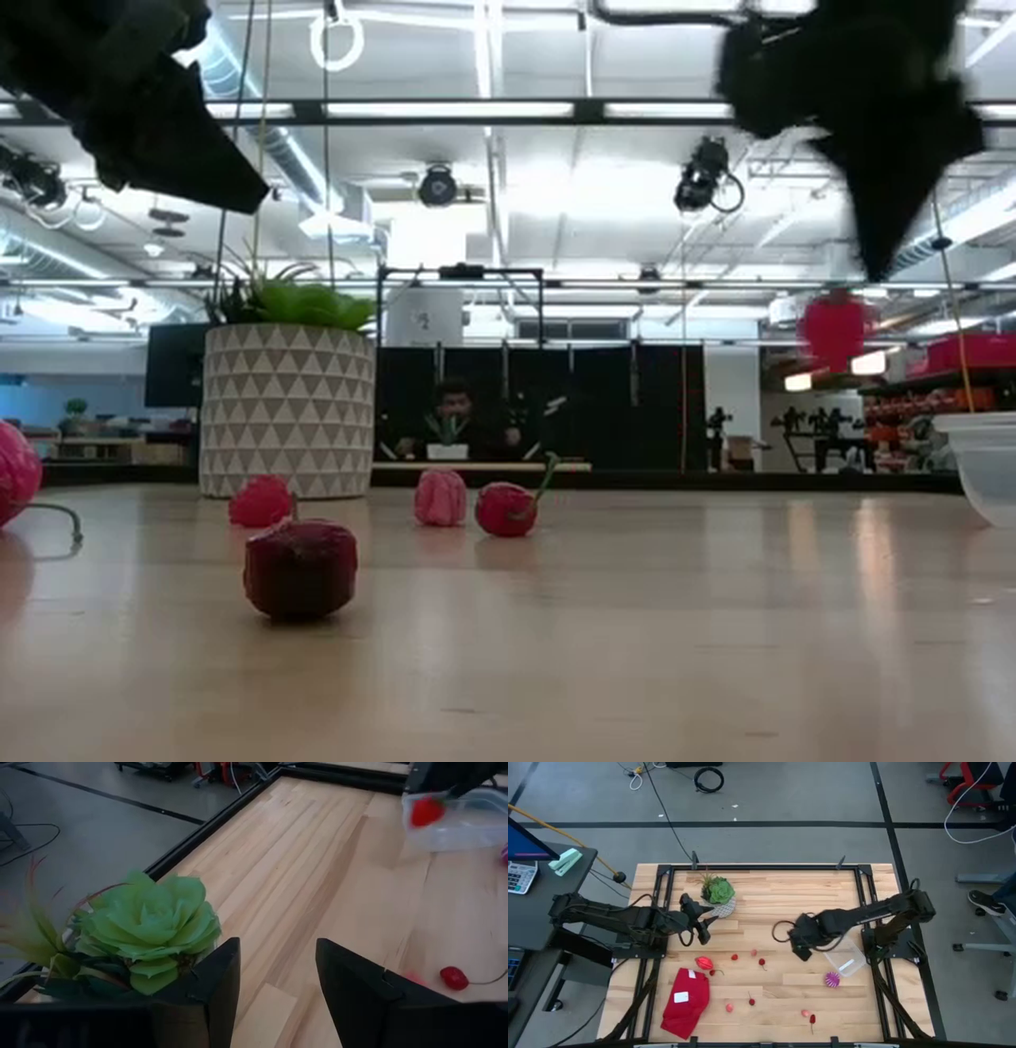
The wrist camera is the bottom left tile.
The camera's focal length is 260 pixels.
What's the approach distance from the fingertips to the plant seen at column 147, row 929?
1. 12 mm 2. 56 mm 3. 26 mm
2.
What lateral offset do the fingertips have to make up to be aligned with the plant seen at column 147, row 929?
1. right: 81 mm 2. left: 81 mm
2.
